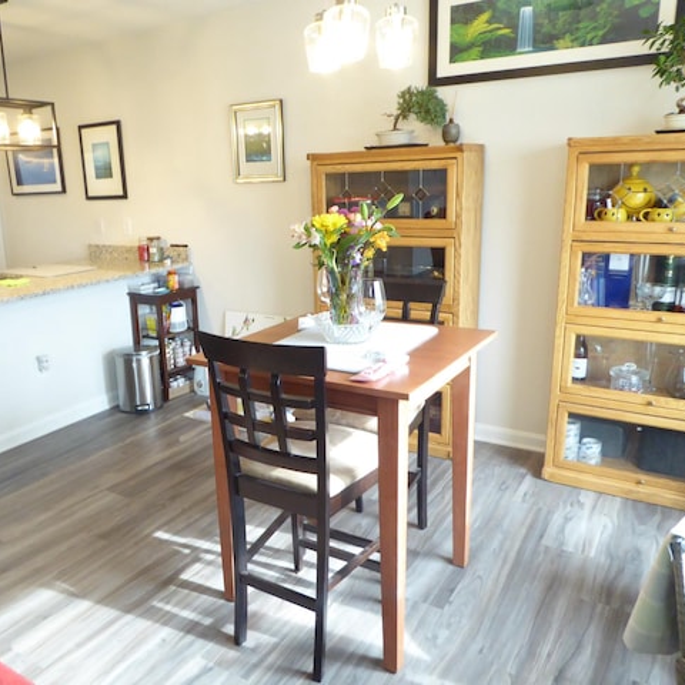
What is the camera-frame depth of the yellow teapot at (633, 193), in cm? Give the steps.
Opposite edges: (629, 167), (651, 207)
Physical size across the view ≈ 19.5 cm
Size in the image = √((651 - 629)² + (207 - 167)²) = 46 px
Focal length ≈ 630 px
Depth = focal length · physical size / size in the image = 630 · 19.5 / 46 = 267.1 cm
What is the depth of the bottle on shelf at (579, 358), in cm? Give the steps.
Opposite edges: (580, 335), (579, 381)
Physical size across the view ≈ 21.7 cm
Size in the image = √((580 - 579)² + (381 - 335)²) = 46 px
Depth = focal length · physical size / size in the image = 630 · 21.7 / 46 = 297.2 cm
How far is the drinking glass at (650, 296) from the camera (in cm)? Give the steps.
Opposite edges: (635, 293), (666, 293)
Physical size across the view ≈ 13.3 cm
Size in the image = 666 - 635 = 31 px
Depth = focal length · physical size / size in the image = 630 · 13.3 / 31 = 270.3 cm
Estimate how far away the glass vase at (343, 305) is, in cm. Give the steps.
Opposite edges: (350, 268), (350, 343)
Physical size across the view ≈ 25.7 cm
Size in the image = 343 - 268 = 75 px
Depth = focal length · physical size / size in the image = 630 · 25.7 / 75 = 215.9 cm
